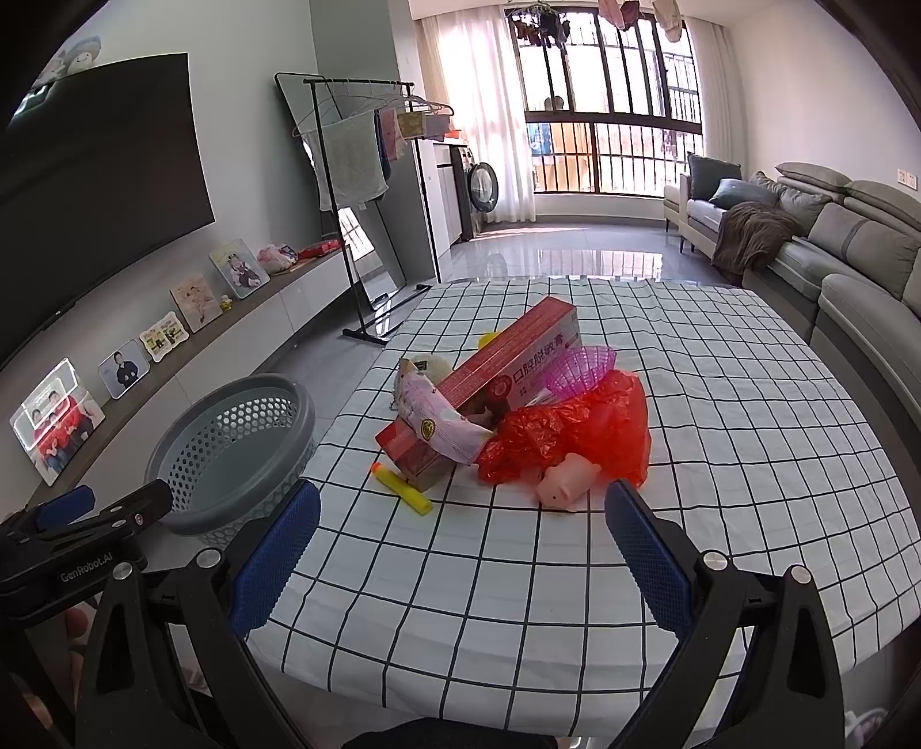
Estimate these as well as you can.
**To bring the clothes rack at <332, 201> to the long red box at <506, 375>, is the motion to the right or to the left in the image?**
right

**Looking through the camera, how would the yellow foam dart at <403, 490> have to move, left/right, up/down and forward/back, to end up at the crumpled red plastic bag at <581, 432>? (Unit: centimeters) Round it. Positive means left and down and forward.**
[-14, -5, -3]

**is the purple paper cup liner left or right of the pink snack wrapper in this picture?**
right

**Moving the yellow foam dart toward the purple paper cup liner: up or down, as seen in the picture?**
up

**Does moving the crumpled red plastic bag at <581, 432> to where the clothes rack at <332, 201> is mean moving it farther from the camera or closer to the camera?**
farther

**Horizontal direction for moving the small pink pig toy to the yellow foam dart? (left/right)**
left

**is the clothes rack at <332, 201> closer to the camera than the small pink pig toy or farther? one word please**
farther

